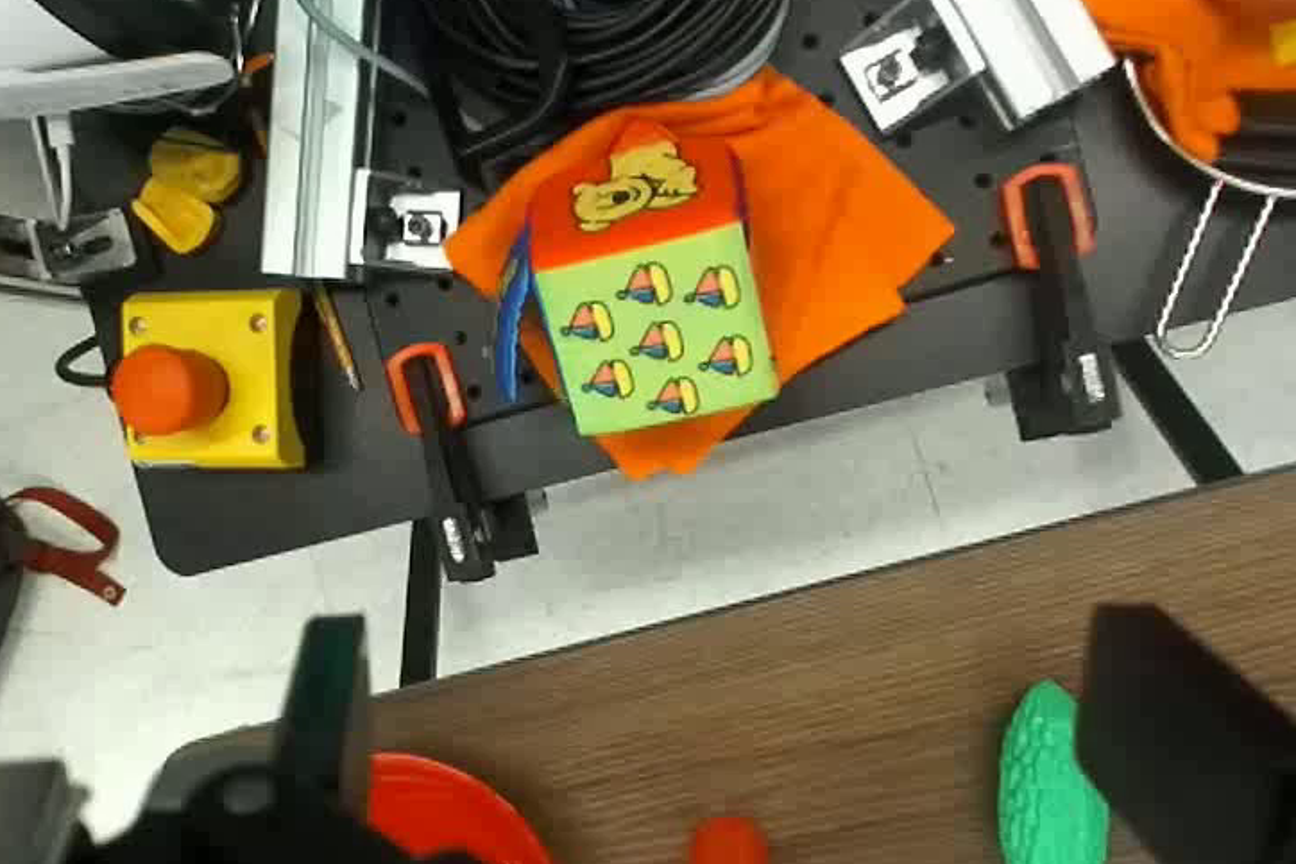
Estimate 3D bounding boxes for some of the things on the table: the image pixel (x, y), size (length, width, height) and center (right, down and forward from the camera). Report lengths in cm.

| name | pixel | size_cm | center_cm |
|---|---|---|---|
| orange plastic cylinder | [156, 390] | [3.3, 3.2, 10.0] | [-19.6, -1.9, 56.7] |

